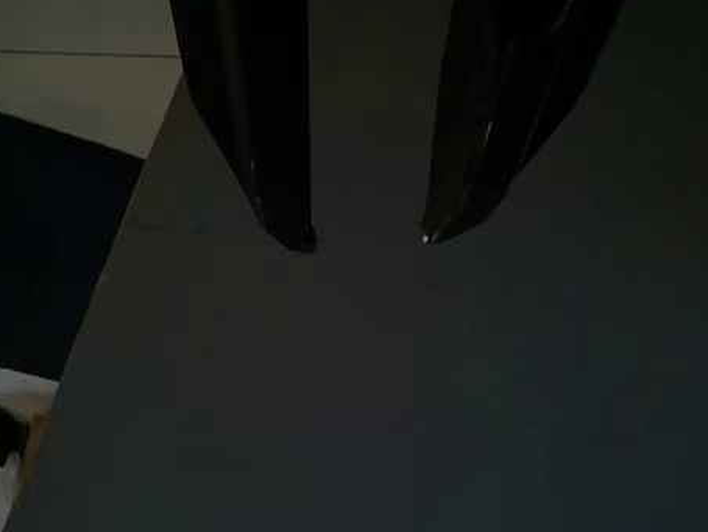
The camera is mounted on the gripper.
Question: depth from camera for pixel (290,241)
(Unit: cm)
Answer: 10 cm from the camera.

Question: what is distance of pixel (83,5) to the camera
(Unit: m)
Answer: 0.84 m.

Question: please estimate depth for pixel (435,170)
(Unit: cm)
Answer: It's roughly 11 cm from the lens.

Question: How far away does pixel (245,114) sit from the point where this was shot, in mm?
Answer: Approximately 75 mm.

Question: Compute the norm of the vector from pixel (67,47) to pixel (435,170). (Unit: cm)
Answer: Looks like 93 cm.

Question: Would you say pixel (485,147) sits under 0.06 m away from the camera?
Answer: No.

